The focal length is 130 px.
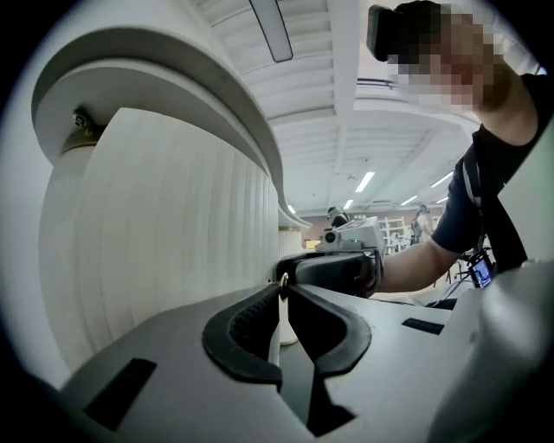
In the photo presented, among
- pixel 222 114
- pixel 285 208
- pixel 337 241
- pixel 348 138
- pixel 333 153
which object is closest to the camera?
pixel 222 114

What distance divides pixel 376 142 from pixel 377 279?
3.25 metres

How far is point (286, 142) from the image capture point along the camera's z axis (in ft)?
8.00

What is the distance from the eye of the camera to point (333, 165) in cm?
316.2

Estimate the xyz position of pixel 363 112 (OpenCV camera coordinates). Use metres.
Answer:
(1.321, -1.744, 1.511)

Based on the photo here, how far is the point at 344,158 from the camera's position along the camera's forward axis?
2800 mm

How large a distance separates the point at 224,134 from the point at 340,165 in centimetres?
353.5

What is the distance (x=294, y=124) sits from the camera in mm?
1765

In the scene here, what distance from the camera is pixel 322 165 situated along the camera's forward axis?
3.21 m

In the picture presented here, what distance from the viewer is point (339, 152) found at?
8.199 ft

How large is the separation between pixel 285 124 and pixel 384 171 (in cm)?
320.0

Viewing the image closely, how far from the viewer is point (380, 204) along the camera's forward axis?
4874 mm

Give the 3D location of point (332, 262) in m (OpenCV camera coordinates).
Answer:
(0.049, 0.039, 0.115)

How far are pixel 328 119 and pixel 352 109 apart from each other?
1.301 ft

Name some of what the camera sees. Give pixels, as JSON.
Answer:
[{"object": "knob", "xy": [284, 276]}]

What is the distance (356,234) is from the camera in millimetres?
175

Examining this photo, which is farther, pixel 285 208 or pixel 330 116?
pixel 330 116

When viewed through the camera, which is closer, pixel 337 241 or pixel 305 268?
pixel 305 268
